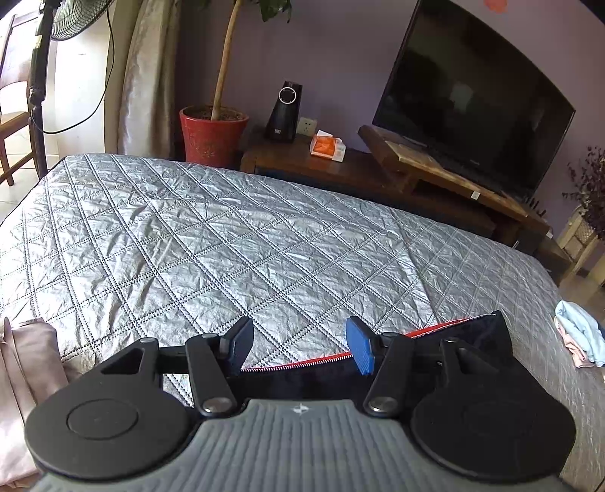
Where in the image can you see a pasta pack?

I can't find the pasta pack in this picture.

Which is farther away in this picture, the point at column 229, row 291 or the point at column 160, row 38? Reply in plain English.

The point at column 160, row 38.

Is the separation between the black speaker and the camera under 40cm? Answer yes or no.

no

Report the depth value at the television at column 472, row 102. (Unit: centimeters) Reply in plain English.

The camera is 81.1cm from the television at column 472, row 102.

In this picture, how far from the camera is the red plant pot in centimeters? Reply in plain English.

It's about 78.2cm away.

Which object lies further away from the lens, the silver quilted bedspread at column 211, row 235 or the point at column 512, row 146? Reply in plain English.

I think the point at column 512, row 146.

